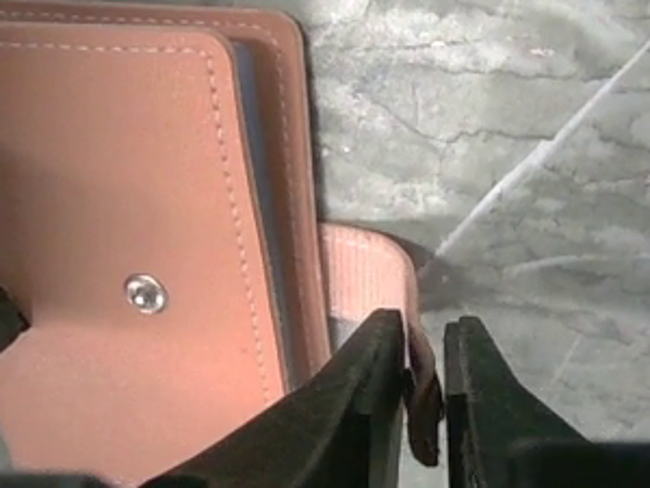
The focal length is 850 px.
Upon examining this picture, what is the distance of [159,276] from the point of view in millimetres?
164

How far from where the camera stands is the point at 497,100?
0.143m

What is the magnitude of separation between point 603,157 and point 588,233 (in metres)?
0.015

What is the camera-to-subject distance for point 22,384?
0.643 feet

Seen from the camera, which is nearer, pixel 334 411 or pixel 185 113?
pixel 334 411

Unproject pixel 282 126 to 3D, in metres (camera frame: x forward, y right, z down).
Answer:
(0.153, -0.007, -0.021)

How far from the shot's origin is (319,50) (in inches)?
5.87

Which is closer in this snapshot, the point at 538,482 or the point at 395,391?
the point at 538,482

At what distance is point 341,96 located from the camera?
152 mm

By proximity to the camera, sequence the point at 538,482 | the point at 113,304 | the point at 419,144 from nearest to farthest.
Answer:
the point at 538,482
the point at 419,144
the point at 113,304

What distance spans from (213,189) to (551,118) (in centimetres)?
5.9

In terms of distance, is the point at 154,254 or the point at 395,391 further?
the point at 154,254

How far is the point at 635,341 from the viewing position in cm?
15.8

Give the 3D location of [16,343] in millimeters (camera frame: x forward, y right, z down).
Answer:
(189, -63, 21)

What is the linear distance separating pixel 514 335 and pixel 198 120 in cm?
7.3

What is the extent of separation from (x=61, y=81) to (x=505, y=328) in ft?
0.301

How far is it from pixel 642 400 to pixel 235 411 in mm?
82

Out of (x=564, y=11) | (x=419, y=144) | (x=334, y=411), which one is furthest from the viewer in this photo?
(x=419, y=144)

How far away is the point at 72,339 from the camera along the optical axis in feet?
0.597

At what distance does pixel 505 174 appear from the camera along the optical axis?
0.149 meters

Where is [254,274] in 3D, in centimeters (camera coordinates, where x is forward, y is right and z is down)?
(15.6, -1.2, 0.5)

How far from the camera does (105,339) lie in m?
0.178
